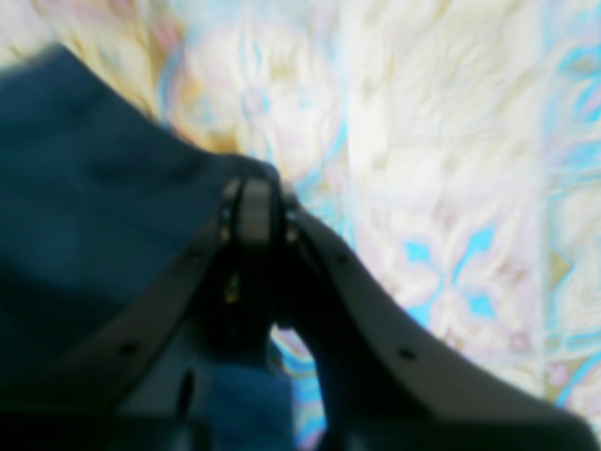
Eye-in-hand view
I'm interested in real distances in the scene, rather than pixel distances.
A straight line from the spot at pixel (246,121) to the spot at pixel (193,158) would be 31 mm long.
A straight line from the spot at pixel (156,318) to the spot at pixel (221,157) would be 108 mm long.
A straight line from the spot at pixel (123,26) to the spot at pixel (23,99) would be 56 mm long.
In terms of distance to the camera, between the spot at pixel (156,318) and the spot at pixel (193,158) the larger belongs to the spot at pixel (193,158).
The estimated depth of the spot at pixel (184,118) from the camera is 157 mm.
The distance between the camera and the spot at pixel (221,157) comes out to 157 mm.
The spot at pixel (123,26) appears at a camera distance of 150 mm.
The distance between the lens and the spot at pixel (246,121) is 161 mm.
